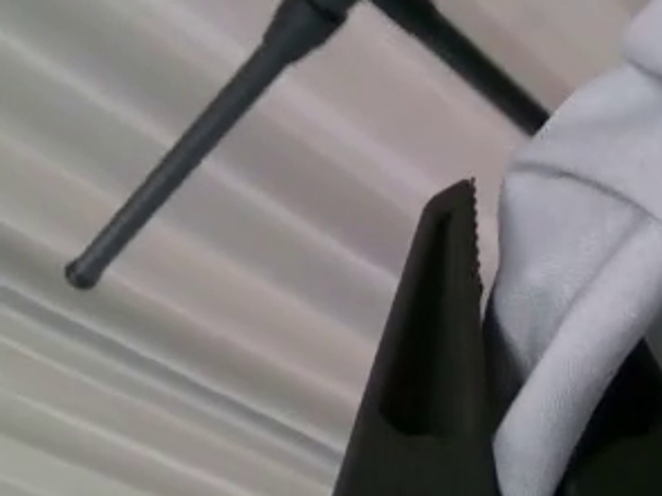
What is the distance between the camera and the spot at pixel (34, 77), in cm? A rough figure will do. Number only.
122
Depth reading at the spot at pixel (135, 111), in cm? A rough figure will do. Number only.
124
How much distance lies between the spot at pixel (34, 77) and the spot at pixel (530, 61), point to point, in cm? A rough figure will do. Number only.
80
